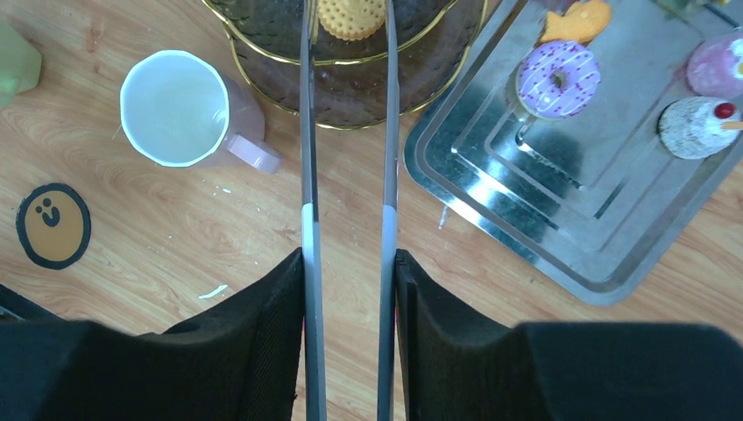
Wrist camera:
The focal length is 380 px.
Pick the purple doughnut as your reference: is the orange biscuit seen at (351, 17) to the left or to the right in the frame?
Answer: Left
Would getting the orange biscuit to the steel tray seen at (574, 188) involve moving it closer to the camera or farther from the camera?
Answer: Farther
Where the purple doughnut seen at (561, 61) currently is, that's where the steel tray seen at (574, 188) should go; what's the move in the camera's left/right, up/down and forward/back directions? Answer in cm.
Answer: 3.1 cm left, 10.7 cm up, 3.6 cm back
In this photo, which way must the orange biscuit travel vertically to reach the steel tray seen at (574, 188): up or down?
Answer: Down
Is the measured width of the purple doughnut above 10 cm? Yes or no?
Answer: No
